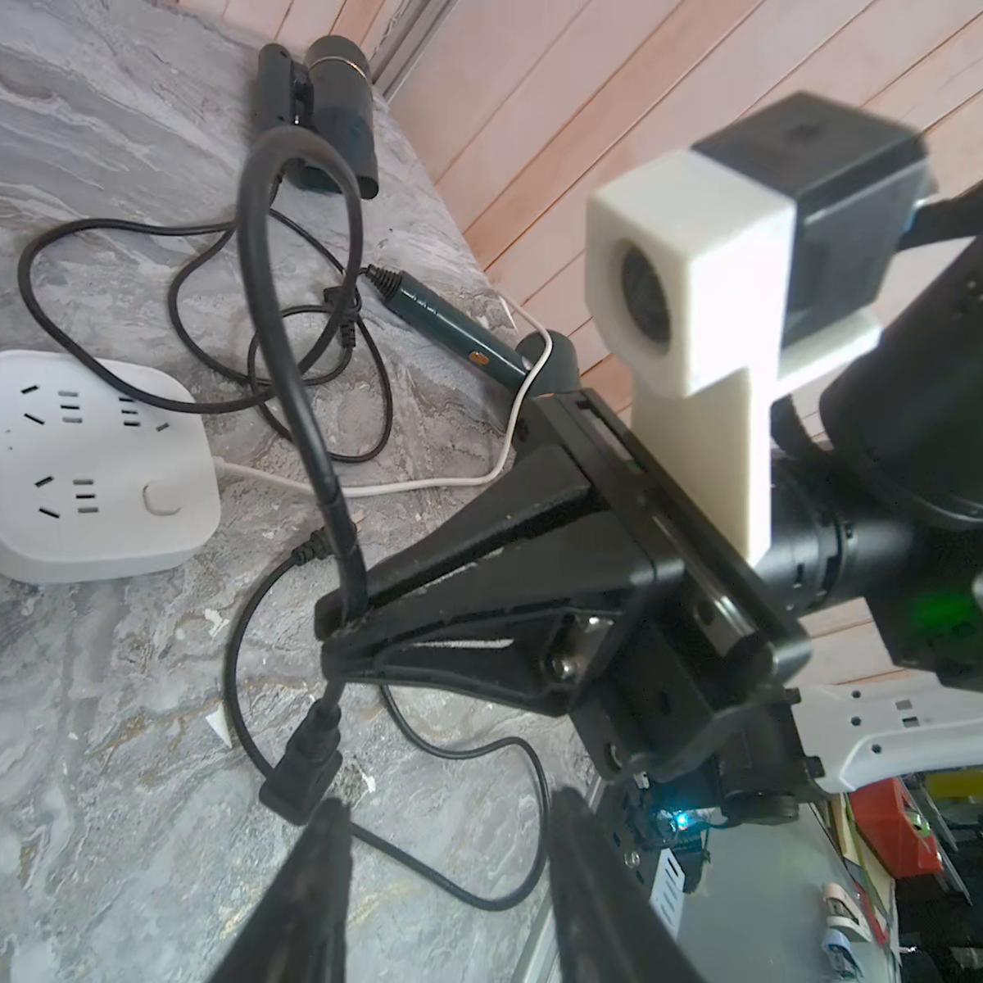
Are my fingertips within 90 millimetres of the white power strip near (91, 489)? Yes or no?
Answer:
No
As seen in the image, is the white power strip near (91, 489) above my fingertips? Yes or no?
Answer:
Yes
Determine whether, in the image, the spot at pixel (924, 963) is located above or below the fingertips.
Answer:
Below
